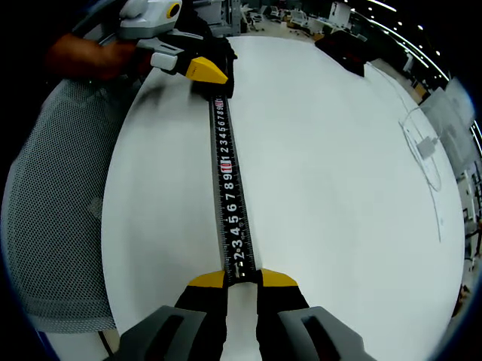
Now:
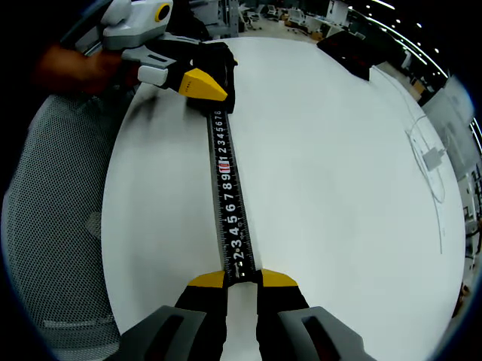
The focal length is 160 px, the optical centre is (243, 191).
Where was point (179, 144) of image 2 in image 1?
[182, 125]
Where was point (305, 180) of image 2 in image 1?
[297, 158]
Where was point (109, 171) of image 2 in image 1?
[115, 150]
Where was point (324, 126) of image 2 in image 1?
[317, 114]
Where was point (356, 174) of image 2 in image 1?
[347, 157]
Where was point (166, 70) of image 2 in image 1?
[175, 57]
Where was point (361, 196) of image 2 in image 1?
[352, 177]
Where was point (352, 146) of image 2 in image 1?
[344, 133]
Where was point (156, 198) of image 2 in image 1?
[158, 171]
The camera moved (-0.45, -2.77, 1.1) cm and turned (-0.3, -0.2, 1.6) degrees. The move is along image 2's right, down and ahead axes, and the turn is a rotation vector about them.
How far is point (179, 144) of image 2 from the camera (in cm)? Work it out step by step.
In image 1: (182, 125)
Lens distortion: too large to triangulate
Estimated depth ≈ 17.1 cm
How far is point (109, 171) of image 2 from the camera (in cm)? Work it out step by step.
In image 1: (115, 150)
Lens distortion: too large to triangulate
Estimated depth ≈ 16.0 cm
